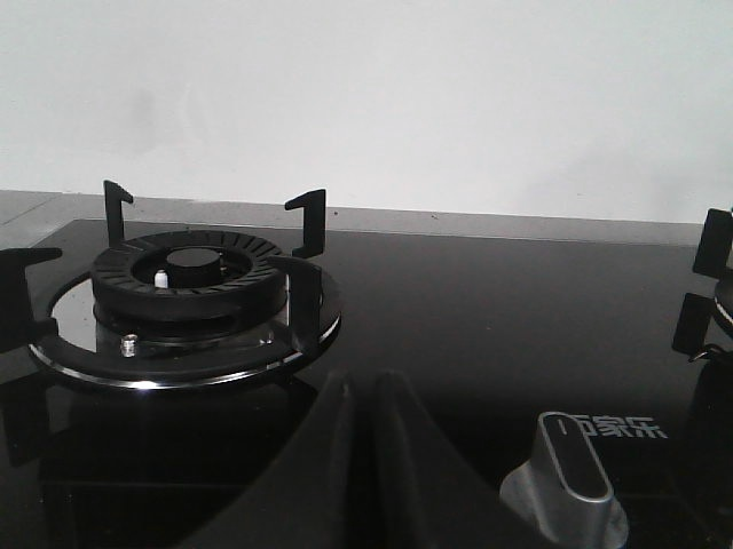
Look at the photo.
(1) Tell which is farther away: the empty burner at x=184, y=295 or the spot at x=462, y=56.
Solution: I'd go with the spot at x=462, y=56.
